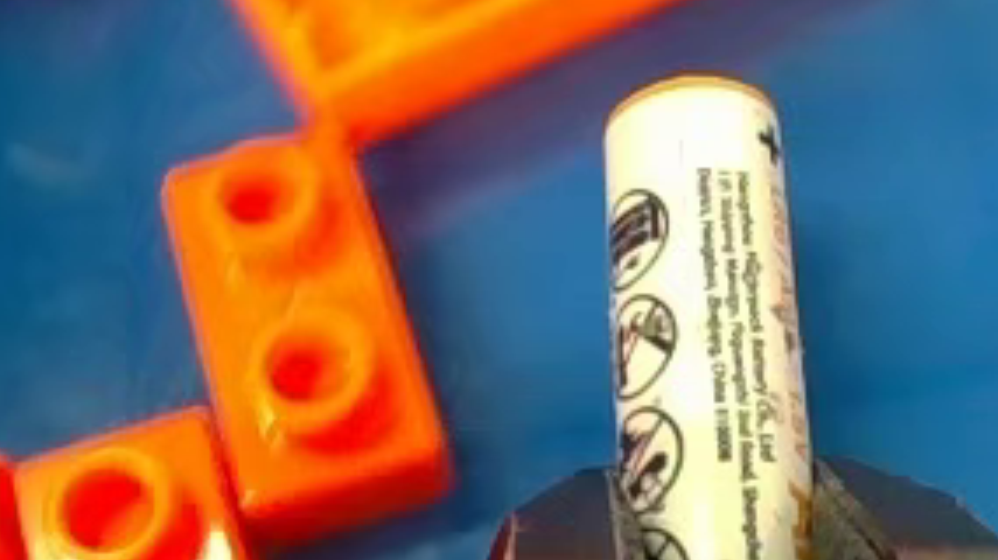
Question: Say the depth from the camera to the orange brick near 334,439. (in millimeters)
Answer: around 110mm

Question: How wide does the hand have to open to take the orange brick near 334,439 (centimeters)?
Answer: around 1.7cm

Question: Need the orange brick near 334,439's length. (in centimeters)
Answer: around 3.3cm

